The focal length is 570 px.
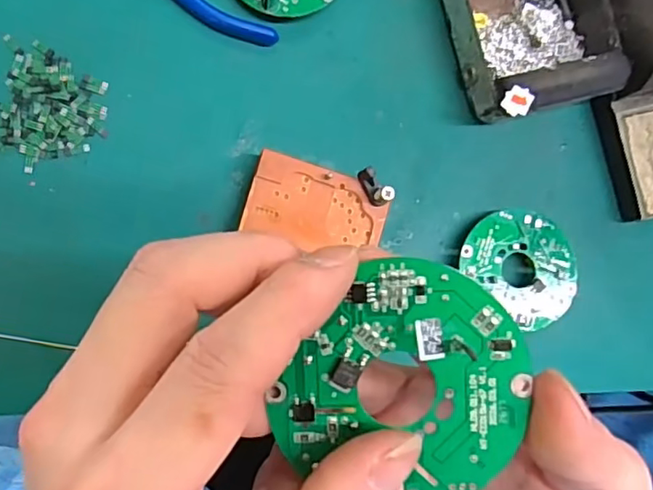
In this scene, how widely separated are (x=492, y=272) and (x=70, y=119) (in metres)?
0.23

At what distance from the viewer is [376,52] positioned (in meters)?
0.32

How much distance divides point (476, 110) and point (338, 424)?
0.23 meters

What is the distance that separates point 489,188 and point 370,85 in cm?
8.9

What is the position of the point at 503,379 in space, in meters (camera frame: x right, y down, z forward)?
(0.044, 0.034, 0.148)

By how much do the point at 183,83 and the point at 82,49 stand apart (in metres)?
0.05

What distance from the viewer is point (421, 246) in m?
0.32

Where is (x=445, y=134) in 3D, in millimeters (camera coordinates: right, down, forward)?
(65, -62, 326)

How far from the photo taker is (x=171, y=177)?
0.943 ft

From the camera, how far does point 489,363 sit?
14.8cm

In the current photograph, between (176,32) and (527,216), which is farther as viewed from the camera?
(527,216)

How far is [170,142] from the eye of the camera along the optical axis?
28.7 cm

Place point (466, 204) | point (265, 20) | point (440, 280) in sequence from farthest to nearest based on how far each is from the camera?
point (466, 204), point (265, 20), point (440, 280)

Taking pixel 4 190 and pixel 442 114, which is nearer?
pixel 4 190

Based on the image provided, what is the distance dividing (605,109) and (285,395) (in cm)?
27.9

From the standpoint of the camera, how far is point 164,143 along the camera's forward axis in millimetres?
286

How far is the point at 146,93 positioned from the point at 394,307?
0.660 ft

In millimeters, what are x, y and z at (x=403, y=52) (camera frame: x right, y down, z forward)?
(41, -107, 321)

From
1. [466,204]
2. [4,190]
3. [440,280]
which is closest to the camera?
[440,280]

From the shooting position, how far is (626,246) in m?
0.35

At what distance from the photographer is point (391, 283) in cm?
14.5

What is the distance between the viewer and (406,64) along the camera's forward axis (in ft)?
1.05

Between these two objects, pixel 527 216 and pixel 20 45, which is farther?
pixel 527 216
